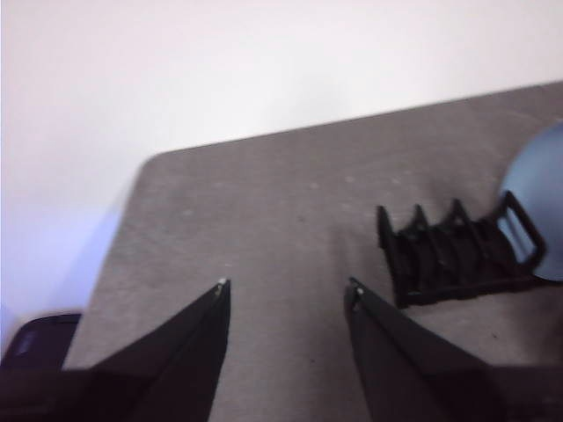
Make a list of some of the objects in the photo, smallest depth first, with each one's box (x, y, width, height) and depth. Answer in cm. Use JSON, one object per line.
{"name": "black dish rack", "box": [377, 192, 182, 116], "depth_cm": 53.8}
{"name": "light blue plate", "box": [499, 123, 64, 158], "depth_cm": 55.2}

